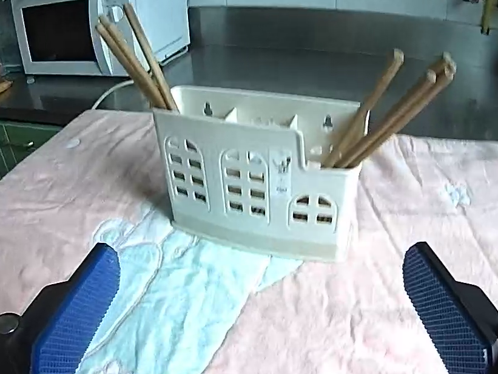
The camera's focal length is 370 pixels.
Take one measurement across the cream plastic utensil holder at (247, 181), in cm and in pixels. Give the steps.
True size ≈ 15.7 cm
Opposite edges: (245, 249), (261, 92)
Size in the image = √((261 − 245)² + (249 − 92)²) = 158 px
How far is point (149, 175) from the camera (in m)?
0.488
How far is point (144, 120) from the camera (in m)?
0.637
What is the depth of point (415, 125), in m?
0.623
